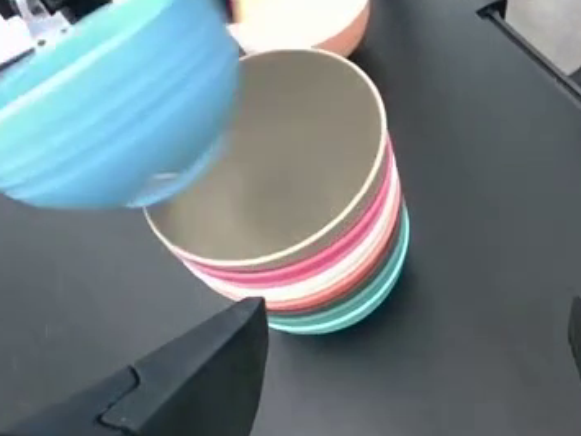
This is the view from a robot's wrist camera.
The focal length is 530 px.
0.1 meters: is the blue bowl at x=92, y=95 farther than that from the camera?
Yes
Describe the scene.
A stack of nested bowls in grey, pink, white, coral and teal sits on a dark surface. A blurry blue bowl is at the upper left, and a peach-coloured bowl is partly visible behind the stack. Black gripper fingers show at the bottom left and the right edge.
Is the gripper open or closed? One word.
Open
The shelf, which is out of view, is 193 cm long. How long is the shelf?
The shelf is 193 cm long.
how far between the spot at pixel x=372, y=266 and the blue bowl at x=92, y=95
0.175 meters
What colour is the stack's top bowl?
The top bowl of the stack is grey.
